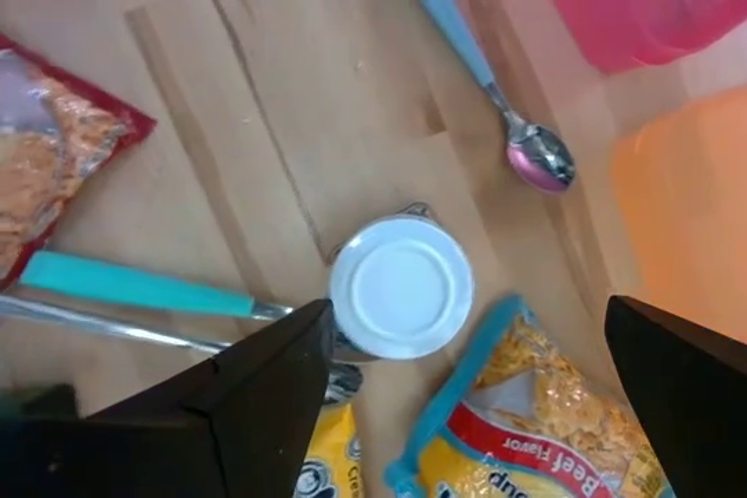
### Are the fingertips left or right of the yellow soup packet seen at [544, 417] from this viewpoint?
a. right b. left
b. left

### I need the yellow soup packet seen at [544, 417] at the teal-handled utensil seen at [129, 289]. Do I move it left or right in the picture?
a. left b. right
a. left

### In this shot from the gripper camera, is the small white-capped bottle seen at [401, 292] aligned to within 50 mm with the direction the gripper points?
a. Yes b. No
a. Yes

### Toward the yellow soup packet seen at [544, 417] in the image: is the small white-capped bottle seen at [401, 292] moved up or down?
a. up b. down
b. down

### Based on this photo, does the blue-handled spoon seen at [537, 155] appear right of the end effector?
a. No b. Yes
b. Yes

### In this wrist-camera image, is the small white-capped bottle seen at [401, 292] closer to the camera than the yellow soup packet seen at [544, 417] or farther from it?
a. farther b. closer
b. closer

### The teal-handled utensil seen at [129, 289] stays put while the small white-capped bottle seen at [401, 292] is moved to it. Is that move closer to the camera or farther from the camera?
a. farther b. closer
a. farther

